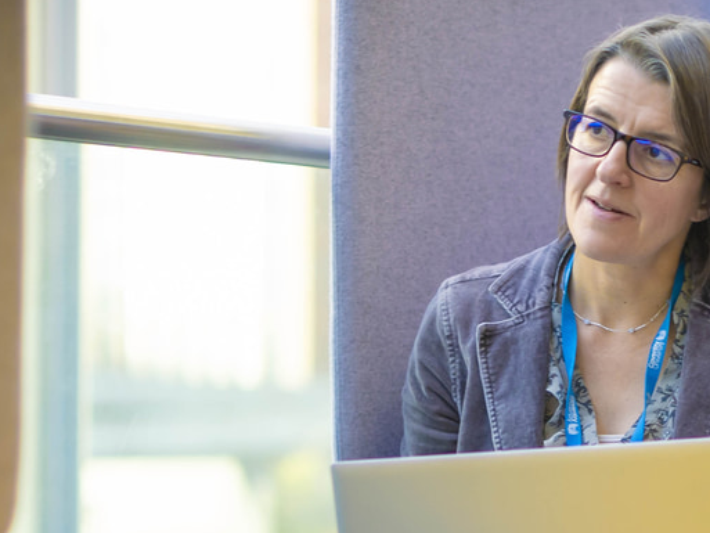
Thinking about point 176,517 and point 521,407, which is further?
point 176,517

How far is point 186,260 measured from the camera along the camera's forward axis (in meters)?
2.73

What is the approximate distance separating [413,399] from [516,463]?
48 cm

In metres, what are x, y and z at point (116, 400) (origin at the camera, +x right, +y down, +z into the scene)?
(-0.44, 0.25, 2.64)

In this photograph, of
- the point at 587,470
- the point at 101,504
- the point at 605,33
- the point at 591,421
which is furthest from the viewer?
the point at 101,504

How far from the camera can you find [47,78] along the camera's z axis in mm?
2539

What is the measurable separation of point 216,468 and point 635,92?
5.40 ft

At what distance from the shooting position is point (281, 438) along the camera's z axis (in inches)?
118

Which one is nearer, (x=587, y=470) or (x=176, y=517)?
(x=587, y=470)

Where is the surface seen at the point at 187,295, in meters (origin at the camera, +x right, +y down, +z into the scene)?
(-0.32, 0.06, 2.75)

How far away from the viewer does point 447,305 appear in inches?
59.2

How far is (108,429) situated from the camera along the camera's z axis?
8.65ft

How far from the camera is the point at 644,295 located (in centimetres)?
149

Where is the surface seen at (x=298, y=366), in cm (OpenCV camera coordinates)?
(-12, 21, 303)

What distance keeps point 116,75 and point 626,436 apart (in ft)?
4.97

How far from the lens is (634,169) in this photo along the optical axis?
4.68ft

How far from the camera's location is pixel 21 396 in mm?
574

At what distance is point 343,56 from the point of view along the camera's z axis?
152 cm

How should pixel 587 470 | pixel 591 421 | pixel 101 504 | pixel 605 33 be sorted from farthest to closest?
1. pixel 101 504
2. pixel 605 33
3. pixel 591 421
4. pixel 587 470

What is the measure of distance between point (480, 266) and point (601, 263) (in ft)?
0.58

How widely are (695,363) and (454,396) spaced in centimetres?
23

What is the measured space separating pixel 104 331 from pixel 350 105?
3.97ft
